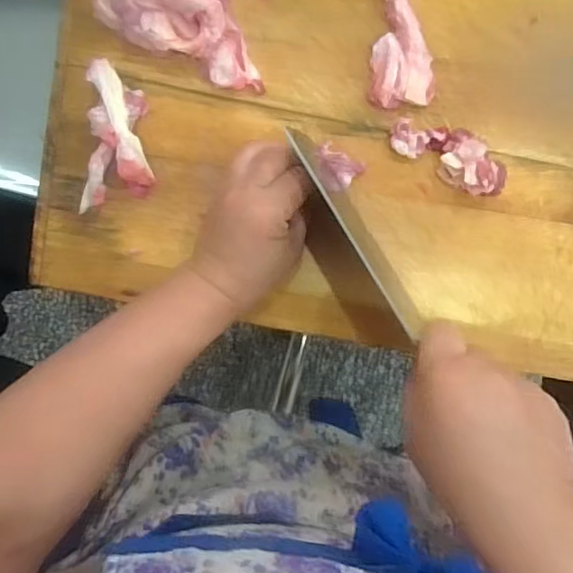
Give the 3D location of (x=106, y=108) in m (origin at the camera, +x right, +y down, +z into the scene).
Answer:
(-0.139, -0.138, 0.415)

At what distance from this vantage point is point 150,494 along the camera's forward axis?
1.337 ft

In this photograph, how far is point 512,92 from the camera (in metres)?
0.434

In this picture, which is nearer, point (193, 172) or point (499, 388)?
point (499, 388)

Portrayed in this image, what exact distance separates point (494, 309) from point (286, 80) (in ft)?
0.784

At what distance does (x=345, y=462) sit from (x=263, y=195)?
20.3 cm

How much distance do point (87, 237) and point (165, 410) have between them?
0.527ft

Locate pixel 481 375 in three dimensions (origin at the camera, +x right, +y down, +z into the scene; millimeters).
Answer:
(105, 47, 332)

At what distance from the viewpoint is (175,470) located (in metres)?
0.428

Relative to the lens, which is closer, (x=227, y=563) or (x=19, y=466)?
(x=227, y=563)

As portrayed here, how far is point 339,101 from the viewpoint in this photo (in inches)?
17.27

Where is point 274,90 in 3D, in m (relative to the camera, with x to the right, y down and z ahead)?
(-0.010, -0.156, 0.437)

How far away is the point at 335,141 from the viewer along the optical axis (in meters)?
0.439

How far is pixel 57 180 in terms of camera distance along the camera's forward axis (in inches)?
17.60

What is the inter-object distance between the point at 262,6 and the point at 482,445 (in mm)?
344

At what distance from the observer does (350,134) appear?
440 millimetres

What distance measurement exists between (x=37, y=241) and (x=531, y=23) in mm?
423

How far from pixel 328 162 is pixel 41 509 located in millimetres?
298

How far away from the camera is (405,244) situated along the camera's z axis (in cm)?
45.5

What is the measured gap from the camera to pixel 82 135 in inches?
17.69

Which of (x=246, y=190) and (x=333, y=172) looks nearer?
(x=246, y=190)

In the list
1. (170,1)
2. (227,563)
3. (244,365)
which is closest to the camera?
(227,563)

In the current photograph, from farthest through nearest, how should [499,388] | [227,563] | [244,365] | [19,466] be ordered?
1. [244,365]
2. [499,388]
3. [19,466]
4. [227,563]
